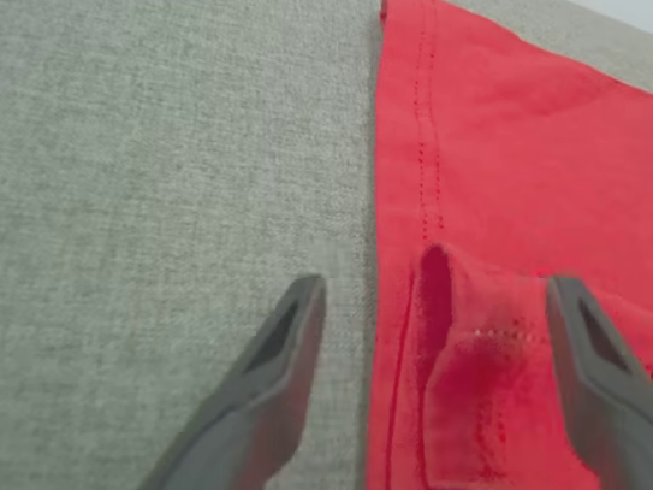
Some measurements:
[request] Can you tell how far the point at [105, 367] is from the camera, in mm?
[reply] About 109 mm
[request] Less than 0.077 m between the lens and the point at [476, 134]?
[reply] No
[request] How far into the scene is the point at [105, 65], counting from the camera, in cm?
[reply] About 15.1 cm
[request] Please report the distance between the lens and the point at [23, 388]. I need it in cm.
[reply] About 10.4 cm
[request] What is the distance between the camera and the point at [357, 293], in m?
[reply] About 0.130 m
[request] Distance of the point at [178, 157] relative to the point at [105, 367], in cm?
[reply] About 5.2 cm
